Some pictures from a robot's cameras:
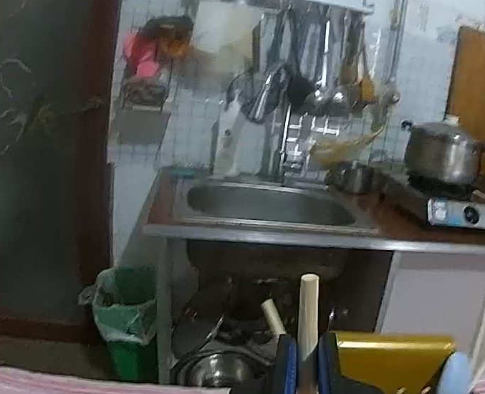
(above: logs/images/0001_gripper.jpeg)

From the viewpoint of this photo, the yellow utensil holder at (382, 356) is 300 mm away.
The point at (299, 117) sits 1447 mm from the camera.
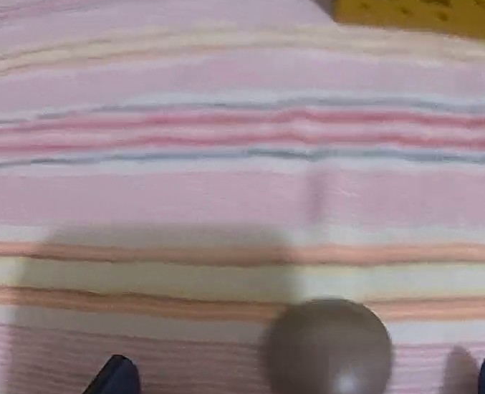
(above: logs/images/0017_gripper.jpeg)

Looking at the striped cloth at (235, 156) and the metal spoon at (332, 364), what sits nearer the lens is the metal spoon.
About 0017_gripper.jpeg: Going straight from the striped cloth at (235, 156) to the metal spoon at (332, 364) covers 87 mm.
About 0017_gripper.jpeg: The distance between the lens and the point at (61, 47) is 240 mm.
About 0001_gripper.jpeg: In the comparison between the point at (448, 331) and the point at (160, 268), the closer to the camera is the point at (160, 268).
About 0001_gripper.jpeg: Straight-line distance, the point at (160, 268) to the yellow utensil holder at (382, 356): 810 mm.
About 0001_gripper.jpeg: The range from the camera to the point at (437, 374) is 304 mm.
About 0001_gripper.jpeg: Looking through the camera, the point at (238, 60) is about 1342 mm away.
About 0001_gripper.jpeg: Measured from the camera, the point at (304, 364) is 114 mm away.
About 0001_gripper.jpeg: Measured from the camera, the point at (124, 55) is 1399 mm away.
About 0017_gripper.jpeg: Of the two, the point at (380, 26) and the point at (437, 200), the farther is the point at (380, 26).
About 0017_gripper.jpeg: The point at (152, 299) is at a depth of 134 mm.
